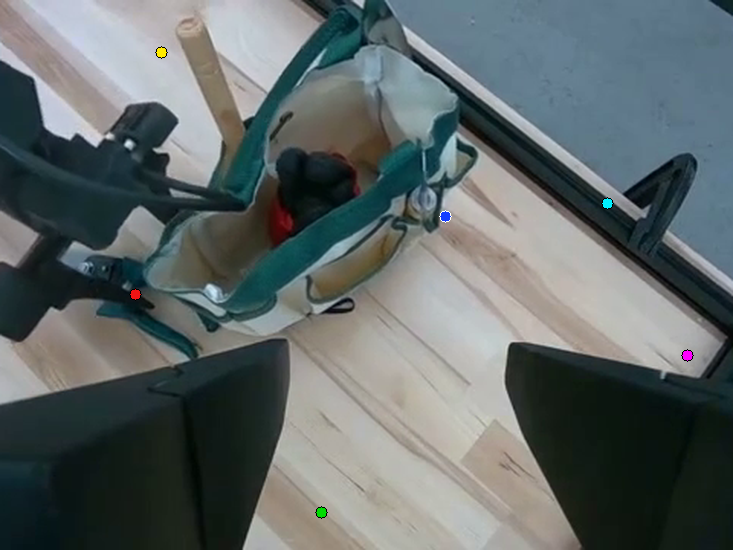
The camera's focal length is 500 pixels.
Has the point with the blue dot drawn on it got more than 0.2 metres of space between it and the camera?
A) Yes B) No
A)
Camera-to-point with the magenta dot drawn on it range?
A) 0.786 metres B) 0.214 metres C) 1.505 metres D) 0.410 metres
D)
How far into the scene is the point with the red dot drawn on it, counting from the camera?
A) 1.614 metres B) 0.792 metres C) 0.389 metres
C)
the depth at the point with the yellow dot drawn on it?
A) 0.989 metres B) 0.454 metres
B)
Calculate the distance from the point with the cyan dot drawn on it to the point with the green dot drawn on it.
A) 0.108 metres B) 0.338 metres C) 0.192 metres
B)
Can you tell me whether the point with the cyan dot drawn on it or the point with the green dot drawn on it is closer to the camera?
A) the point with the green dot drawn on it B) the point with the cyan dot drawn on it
A)
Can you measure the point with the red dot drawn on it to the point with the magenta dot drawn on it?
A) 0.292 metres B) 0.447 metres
B)
